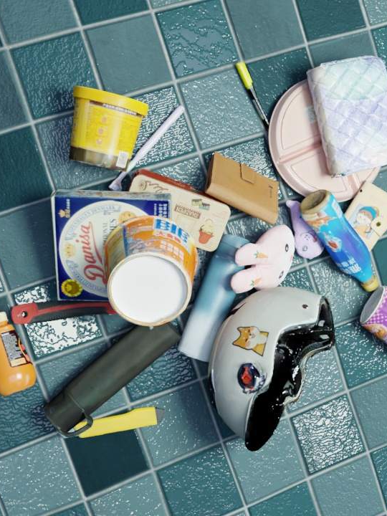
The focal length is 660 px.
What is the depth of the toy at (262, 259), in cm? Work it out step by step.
Edges: (230, 284), (294, 244)
Real span across the view: about 12.7 cm
Span in pixels = sqrt((294 - 230)^2 + (284 - 244)^2) = 75 px
Distance = focal length * real span / span in pixels = 660 * 12.7 / 75 = 111.8 cm
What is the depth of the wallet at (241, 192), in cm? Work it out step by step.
Edges: (207, 171), (277, 204)
Real span across the view: about 13.2 cm
Span in pixels = sqrt((277 - 207)^2 + (204 - 171)^2) = 77 px
Distance = focal length * real span / span in pixels = 660 * 13.2 / 77 = 113.1 cm
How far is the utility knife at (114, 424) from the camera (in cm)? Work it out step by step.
Edges: (65, 435), (162, 417)
Real span across the view: about 16.7 cm
Span in pixels = sqrt((162 - 65)^2 + (435 - 417)^2) = 99 px
Distance = focal length * real span / span in pixels = 660 * 16.7 / 99 = 111.3 cm
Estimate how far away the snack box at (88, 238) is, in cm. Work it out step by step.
Edges: (52, 217), (171, 217)
Real span across the view: about 19.0 cm
Span in pixels = 171 - 52 = 119 px
Distance = focal length * real span / span in pixels = 660 * 19.0 / 119 = 105.4 cm
